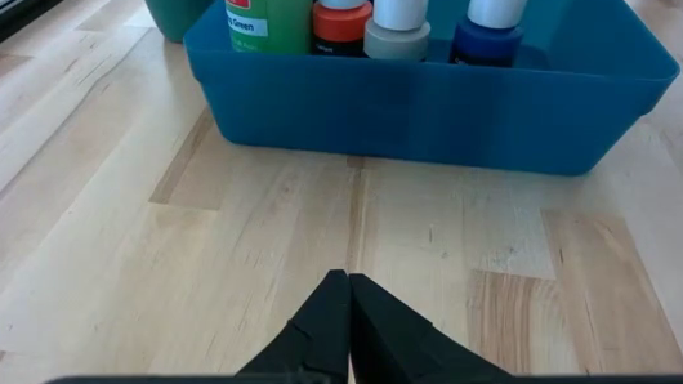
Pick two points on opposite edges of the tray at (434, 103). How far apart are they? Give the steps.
True size ≈ 23.7 cm
Edges: (196, 77), (675, 77)
Apparent size = 675 - 196 = 479 px
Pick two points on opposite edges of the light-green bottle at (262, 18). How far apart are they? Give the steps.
True size ≈ 4.6 cm
Edges: (227, 18), (311, 18)
Apparent size = 311 - 227 = 84 px
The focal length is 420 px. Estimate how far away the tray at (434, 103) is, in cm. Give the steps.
Distance from the camera = focal length × true size / apparent size = 420 × 23.7 / 479 = 20.8 cm
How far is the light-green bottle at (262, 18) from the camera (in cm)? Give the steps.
Distance from the camera = focal length × true size / apparent size = 420 × 4.6 / 84 = 23.0 cm
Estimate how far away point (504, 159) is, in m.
0.244
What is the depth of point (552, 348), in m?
0.177
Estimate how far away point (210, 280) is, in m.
0.206
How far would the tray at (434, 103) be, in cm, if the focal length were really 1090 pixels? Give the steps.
Distance from the camera = focal length × true size / apparent size = 1090 × 23.7 / 479 = 53.9 cm
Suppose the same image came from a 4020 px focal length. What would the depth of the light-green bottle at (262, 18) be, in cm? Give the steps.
Distance from the camera = focal length × true size / apparent size = 4020 × 4.6 / 84 = 220.1 cm
